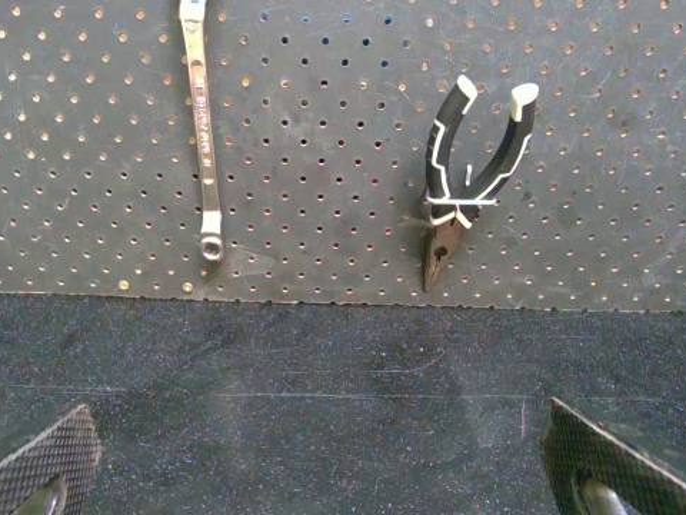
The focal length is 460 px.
distance between the surface at 508,417 and the wrench at pixel 205,136	10.4 inches
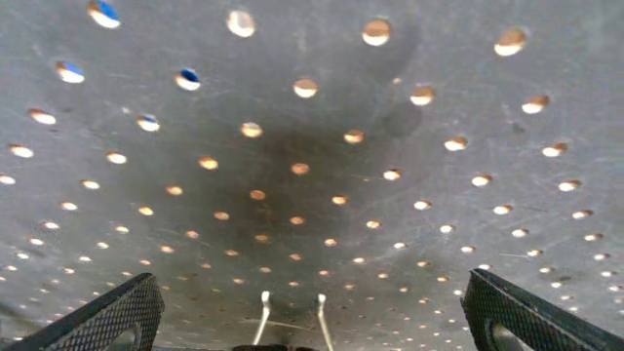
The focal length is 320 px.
distance between the surface at 170,272 and the surface at 58,269	2.1 inches
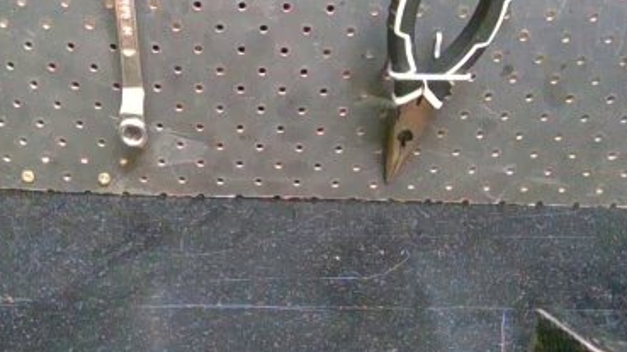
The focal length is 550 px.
distance between the surface at 335,153 and the surface at 400,238	2.7 inches
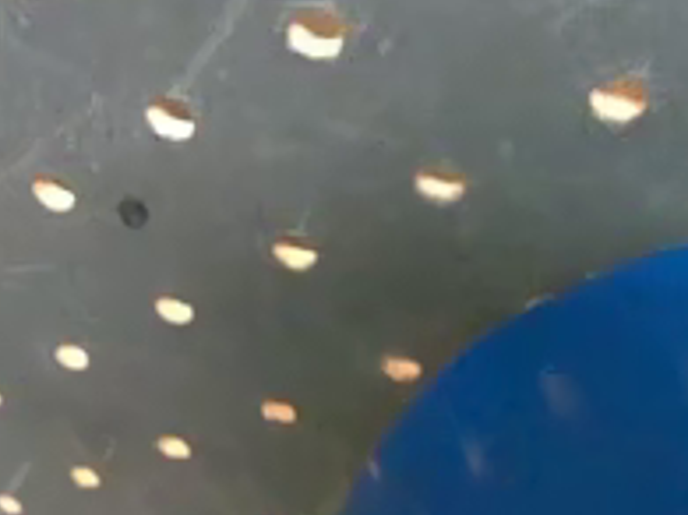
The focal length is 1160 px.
distance between the surface at 37,432 and the surface at 231,403	1.3 inches
